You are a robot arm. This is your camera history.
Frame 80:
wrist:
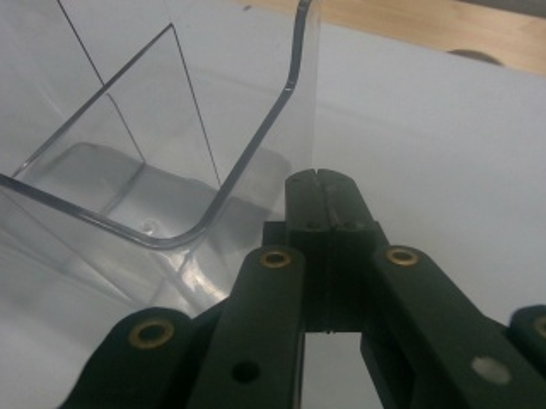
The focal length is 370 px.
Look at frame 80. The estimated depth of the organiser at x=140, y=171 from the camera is 18.2 centimetres.
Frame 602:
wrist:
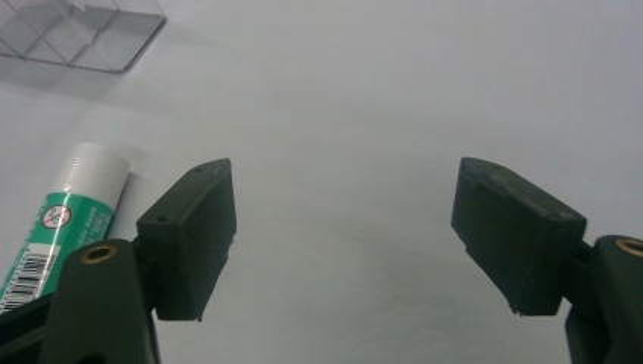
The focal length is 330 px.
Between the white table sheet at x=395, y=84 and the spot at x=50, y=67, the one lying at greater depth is the spot at x=50, y=67.
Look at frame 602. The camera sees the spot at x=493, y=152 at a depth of 15.4 centimetres.
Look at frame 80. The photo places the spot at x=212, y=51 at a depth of 23.0 centimetres.
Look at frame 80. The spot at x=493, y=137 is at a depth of 18.1 centimetres.
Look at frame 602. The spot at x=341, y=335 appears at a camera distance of 12.2 centimetres.
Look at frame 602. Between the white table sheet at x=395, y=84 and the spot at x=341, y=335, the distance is 13.0 centimetres.
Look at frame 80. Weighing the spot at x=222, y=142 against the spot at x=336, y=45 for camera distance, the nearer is the spot at x=222, y=142.
